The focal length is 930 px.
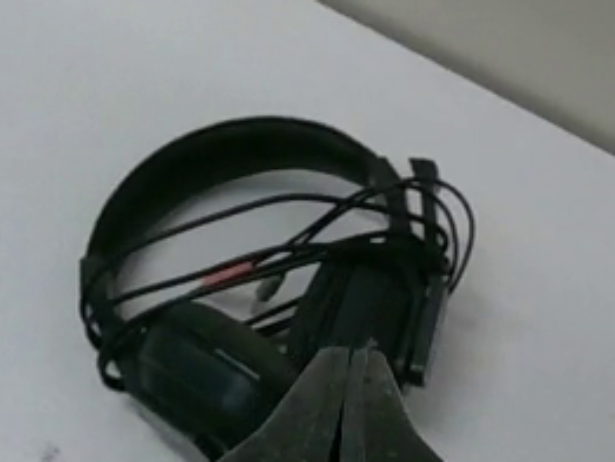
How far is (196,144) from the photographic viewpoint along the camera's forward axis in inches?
18.34

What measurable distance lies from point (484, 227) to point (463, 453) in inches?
5.02

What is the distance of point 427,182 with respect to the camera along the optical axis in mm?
430

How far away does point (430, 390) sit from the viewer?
17.30 inches

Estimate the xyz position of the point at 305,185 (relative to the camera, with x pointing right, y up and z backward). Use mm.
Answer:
(0, 24, -491)

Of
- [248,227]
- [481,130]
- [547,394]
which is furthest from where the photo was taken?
[481,130]

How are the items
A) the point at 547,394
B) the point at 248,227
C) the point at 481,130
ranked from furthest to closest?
the point at 481,130 > the point at 248,227 > the point at 547,394

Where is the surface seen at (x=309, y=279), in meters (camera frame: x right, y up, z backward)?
(0.002, -0.023, -0.431)

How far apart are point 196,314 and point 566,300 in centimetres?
19.9

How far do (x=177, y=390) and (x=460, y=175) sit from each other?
0.703 ft

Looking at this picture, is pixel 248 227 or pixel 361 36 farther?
pixel 361 36

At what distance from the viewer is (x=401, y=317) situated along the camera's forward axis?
38.7cm

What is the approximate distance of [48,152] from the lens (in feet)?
1.65

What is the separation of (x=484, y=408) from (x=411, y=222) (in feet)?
0.32

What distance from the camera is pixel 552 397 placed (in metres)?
0.44

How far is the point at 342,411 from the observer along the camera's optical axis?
0.11 m

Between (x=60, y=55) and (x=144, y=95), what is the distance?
5.7 cm

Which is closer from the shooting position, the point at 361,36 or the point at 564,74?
the point at 564,74

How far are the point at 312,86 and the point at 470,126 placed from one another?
0.09 m

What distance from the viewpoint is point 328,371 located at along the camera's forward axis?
13.2 centimetres

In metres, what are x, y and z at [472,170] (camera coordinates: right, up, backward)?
(0.092, 0.033, -0.511)

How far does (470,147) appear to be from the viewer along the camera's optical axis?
0.52 meters
